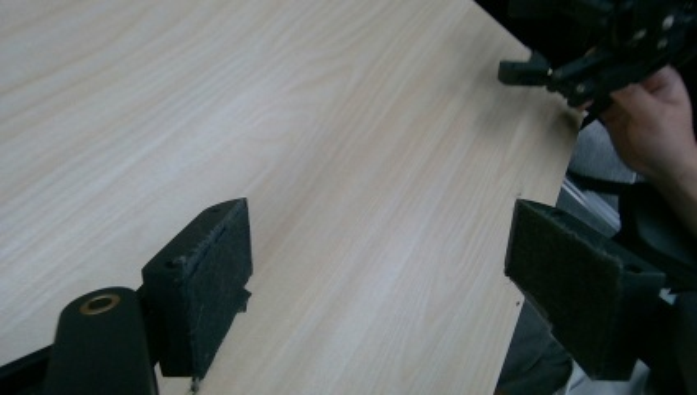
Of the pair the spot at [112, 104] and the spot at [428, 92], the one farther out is the spot at [428, 92].
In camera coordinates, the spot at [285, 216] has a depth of 9.7 in.
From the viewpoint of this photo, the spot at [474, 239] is 11.8 in away.
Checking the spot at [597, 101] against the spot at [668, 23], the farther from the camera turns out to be the spot at [597, 101].
